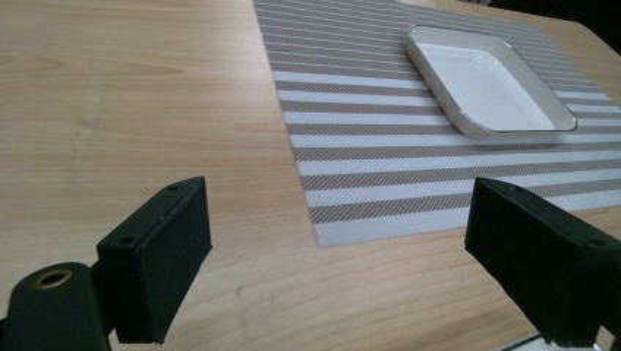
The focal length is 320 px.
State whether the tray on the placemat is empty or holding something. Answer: Empty
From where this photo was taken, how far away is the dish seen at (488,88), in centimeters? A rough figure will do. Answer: approx. 34 cm
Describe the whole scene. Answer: Two dark gripper fingers reach over a light wooden table. A white rectangular tray with a dark rim sits on a striped placemat toward the upper right. Part of another white object with a dark edge shows at the bottom right.
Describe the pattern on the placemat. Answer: It has alternating white and grey-brown stripes.
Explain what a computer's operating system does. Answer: It manages the computer's hardware and lets other programs run on it.
